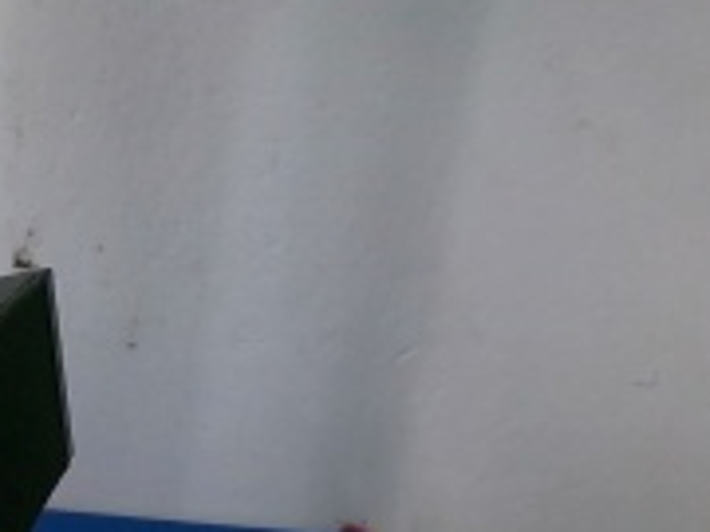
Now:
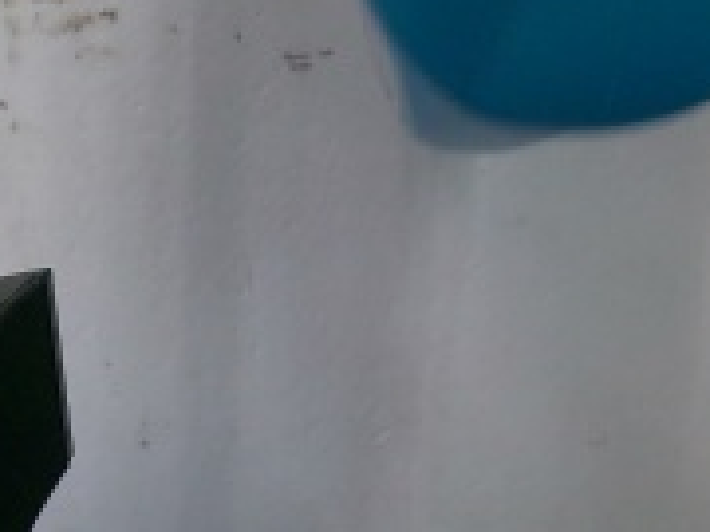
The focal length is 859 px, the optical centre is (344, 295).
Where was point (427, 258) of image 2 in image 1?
[476, 156]
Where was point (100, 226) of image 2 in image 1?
[110, 88]
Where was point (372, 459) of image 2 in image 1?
[392, 382]
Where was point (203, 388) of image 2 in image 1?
[207, 285]
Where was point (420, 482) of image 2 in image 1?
[443, 414]
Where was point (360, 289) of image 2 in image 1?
[398, 186]
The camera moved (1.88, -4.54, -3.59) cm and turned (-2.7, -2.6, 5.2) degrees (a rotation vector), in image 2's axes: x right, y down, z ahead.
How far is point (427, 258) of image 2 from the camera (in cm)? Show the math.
Same point in image 1: (476, 156)
Lens distortion: small
Without the rotation = (476, 156) rotated by (2.7, 2.6, -5.2) degrees = (502, 99)
Parallax in y = 99 − 258 = -159 px
Pixels from centre = 99 − 295 = -196 px
Depth = (focal length × move down − pixels from centre × move ahead) / parallax = (859 × (-4.54) − (-196) × (-3.59)) / (-159) = (-3899.86 − 703.64) / (-159) = -4603.5 / (-159) = 29.0 cm
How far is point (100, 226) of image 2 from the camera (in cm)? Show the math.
Same point in image 1: (110, 88)
Lens distortion: small
Without the rotation = (110, 88) rotated by (2.7, 2.6, -5.2) degrees = (129, 68)
Parallax in y = 68 − 226 = -158 px
Pixels from centre = 68 − 295 = -227 px
Depth = (focal length × move down − pixels from centre × move ahead) / parallax = (859 × (-4.54) − (-227) × (-3.59)) / (-158) = (-3899.86 − 814.93) / (-158) = -4714.79 / (-158) = 29.8 cm
